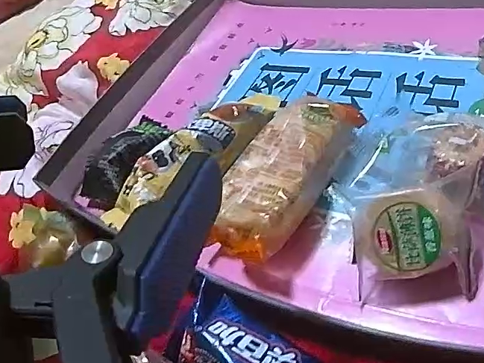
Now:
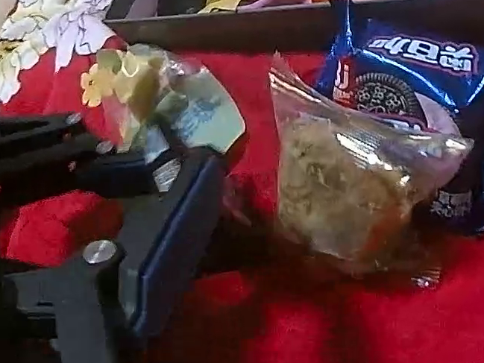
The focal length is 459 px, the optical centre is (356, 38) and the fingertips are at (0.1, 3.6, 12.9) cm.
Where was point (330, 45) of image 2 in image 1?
[183, 311]
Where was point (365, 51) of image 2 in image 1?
[205, 332]
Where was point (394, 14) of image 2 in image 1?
[245, 300]
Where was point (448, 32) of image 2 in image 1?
[287, 330]
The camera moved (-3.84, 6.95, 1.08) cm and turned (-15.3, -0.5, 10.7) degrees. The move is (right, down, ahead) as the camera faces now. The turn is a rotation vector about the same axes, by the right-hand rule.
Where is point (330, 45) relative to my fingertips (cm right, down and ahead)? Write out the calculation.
In image 1: (183, 311)
Lens distortion: too large to triangulate
Depth ≈ 18.0 cm
Right of the camera = (x - centre x) × depth / focal length = (330 - 356) × 18.0 / 459 = -1.0 cm
Down from the camera = (y - centre y) × depth / focal length = (45 - 38) × 18.0 / 459 = 0.3 cm
Offset = (right, down, depth) - fingertips = (-1.0, 0.3, 18.0) - (0.1, 3.6, 12.9) = (-1.1, -3.3, 5.1) cm
Between the fingers? no
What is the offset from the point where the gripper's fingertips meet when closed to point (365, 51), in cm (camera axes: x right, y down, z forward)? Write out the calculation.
In image 1: (205, 332)
Lens distortion: too large to triangulate
Depth ≈ 14.4 cm
Right of the camera = (x - centre x) × depth / focal length = (365 - 356) × 14.4 / 459 = 0.3 cm
Down from the camera = (y - centre y) × depth / focal length = (51 - 38) × 14.4 / 459 = 0.4 cm
Offset = (right, down, depth) - fingertips = (0.3, 0.4, 14.4) - (0.1, 3.6, 12.9) = (0.2, -3.2, 1.5) cm
Between the fingers? no
